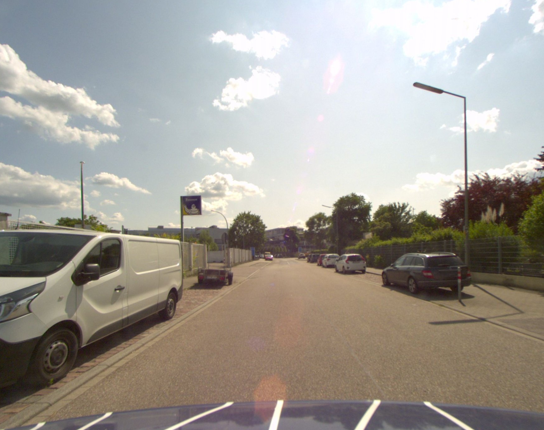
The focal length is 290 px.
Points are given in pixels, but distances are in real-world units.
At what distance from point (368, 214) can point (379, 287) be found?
35299mm

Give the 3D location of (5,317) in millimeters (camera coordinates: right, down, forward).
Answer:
(-2755, 1071, 2926)

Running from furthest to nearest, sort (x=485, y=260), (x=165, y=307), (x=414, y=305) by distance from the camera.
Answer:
(x=485, y=260) > (x=414, y=305) > (x=165, y=307)

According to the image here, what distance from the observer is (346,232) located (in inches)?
1816

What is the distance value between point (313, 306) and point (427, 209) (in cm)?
5674

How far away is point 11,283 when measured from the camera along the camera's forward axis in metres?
3.47

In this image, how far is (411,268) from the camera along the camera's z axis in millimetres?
10397

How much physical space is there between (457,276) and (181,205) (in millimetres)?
19289

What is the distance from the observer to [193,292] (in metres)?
12.7

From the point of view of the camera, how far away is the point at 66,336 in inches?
142

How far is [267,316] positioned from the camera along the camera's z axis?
24.6 feet

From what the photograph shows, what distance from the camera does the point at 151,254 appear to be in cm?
600

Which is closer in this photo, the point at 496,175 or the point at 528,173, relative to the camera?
the point at 528,173

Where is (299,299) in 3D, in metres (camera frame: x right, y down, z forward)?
(1.00, 2.99, 9.72)

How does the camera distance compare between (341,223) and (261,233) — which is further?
(261,233)

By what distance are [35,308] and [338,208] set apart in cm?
4613

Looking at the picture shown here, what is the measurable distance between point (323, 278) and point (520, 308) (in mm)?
11159

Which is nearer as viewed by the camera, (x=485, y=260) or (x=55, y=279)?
(x=55, y=279)

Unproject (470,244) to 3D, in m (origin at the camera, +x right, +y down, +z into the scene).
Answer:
(9.05, 1.36, 12.67)

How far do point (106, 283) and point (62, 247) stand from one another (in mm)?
780

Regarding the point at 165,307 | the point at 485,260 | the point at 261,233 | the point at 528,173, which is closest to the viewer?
the point at 165,307

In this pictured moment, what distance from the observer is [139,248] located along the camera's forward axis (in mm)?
5551

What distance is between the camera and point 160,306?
613cm
